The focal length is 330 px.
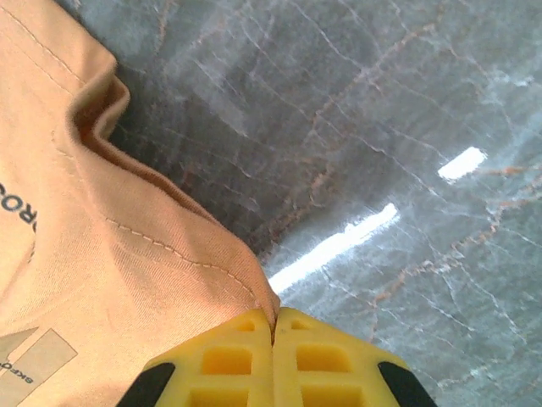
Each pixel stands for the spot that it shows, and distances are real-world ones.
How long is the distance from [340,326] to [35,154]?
12.8 centimetres

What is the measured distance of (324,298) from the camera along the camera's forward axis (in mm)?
127

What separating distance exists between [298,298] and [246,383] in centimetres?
7.3

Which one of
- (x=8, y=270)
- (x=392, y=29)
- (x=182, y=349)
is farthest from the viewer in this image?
(x=8, y=270)

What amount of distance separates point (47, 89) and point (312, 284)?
0.111 metres

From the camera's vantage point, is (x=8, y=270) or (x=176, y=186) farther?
(x=8, y=270)

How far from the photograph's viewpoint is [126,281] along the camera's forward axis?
12.1 cm

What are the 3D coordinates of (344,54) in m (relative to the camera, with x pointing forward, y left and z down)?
(0.093, -0.020, -0.041)

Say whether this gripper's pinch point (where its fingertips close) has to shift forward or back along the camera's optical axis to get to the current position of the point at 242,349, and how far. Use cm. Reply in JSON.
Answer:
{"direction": "back", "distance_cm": 2.3}

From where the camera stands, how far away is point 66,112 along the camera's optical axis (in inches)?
3.79

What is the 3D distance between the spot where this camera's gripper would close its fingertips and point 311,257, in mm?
33

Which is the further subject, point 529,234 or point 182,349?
point 529,234

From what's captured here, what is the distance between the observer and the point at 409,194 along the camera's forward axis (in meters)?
0.107

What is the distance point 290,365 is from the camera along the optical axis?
0.204ft

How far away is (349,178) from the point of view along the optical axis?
107mm

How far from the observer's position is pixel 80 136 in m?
0.100

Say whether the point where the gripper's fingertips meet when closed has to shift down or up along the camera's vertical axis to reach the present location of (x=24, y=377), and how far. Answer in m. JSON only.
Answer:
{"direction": "down", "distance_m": 0.051}

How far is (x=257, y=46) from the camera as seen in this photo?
94 mm

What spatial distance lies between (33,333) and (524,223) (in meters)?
0.197

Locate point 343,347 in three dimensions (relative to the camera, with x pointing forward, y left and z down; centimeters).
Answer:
(6.9, -1.5, 3.1)

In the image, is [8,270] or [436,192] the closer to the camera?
[436,192]

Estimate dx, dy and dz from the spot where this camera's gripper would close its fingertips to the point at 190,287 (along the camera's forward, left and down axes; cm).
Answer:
(1.8, 2.9, -0.6)

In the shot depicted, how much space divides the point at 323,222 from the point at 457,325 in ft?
0.220

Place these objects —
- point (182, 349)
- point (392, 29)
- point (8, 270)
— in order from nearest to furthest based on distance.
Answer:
point (182, 349), point (392, 29), point (8, 270)

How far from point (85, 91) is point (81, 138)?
14mm

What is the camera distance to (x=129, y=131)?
4.30 inches

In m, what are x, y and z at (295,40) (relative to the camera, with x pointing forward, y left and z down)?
(0.093, -0.006, -0.045)
